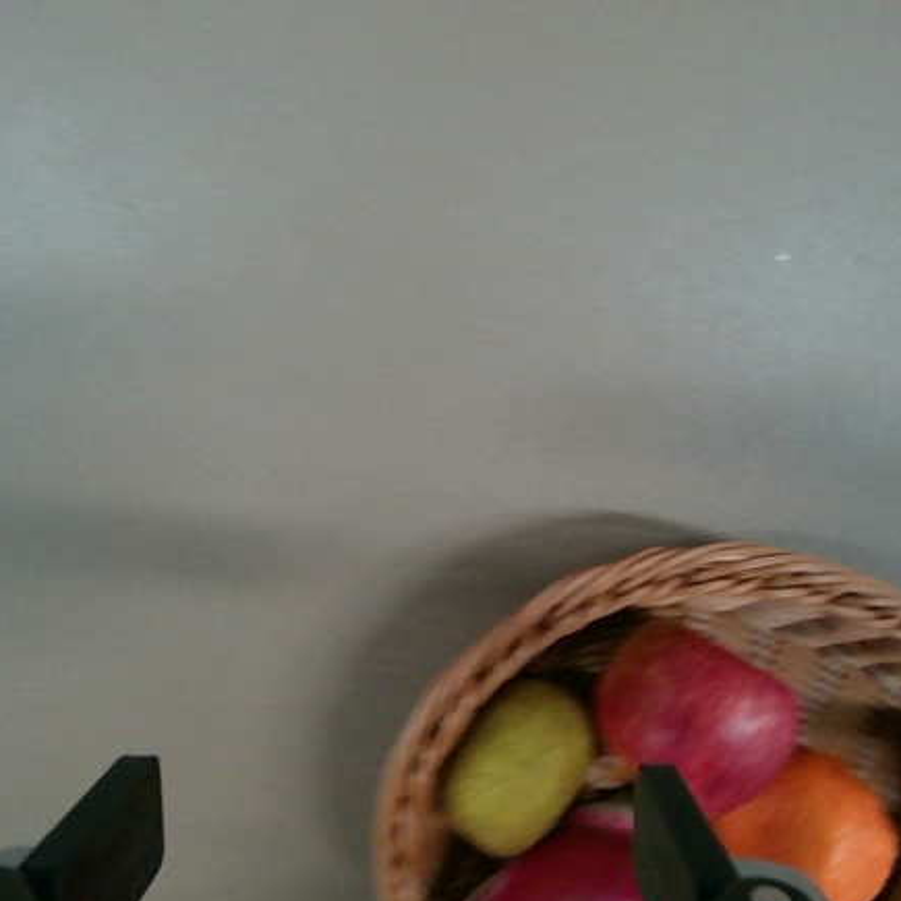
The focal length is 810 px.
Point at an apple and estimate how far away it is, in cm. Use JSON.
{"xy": [696, 711], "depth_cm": 28.2}
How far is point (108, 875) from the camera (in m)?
0.128
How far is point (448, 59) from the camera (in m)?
0.298
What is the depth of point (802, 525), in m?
0.347
